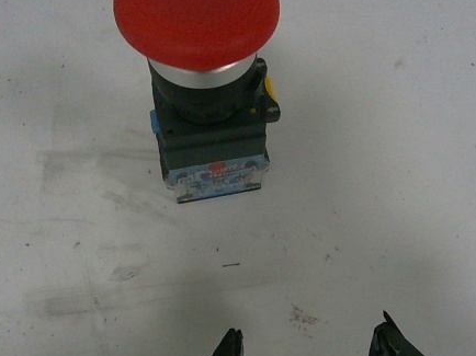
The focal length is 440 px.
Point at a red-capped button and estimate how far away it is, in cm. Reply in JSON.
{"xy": [188, 18], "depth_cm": 9.8}
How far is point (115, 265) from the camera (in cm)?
15.2
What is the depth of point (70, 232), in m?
0.156
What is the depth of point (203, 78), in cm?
10.4
